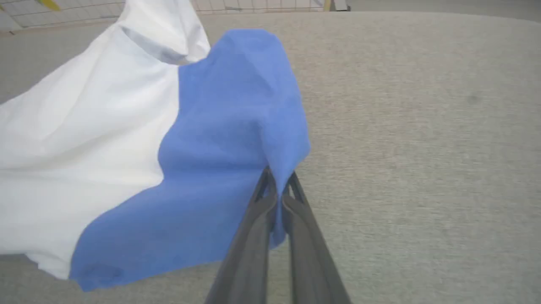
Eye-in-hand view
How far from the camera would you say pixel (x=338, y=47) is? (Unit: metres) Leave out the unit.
0.228
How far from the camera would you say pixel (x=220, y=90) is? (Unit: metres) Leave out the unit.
0.163
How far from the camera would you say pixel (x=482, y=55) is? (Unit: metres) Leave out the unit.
0.217
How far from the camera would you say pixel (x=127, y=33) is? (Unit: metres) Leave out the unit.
0.167
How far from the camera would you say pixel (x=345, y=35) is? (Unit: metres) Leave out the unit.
0.237
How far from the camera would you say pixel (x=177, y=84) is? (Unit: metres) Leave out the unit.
0.179
